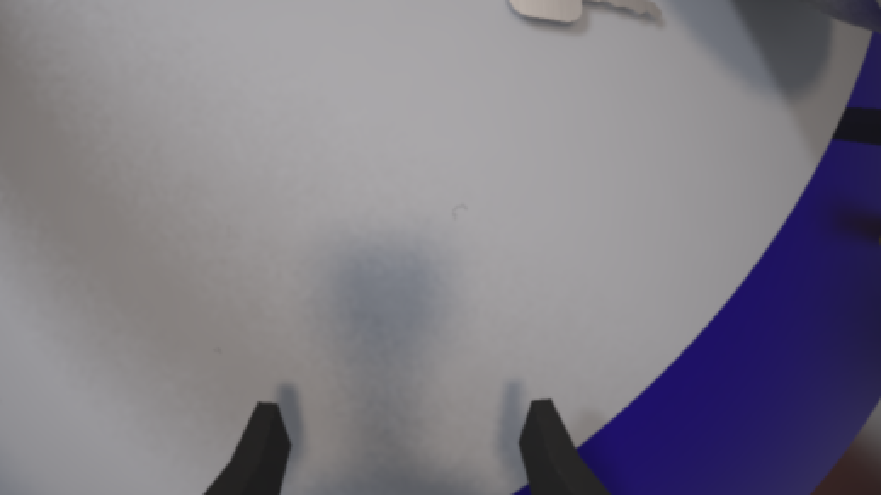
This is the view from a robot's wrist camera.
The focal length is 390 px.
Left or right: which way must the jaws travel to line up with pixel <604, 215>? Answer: Right
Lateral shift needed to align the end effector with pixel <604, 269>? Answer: 6.6 cm right
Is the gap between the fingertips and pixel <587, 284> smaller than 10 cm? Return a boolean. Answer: True
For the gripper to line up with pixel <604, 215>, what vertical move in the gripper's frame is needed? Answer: 5.1 cm up
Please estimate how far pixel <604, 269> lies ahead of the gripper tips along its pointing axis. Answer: Approx. 3.3 cm
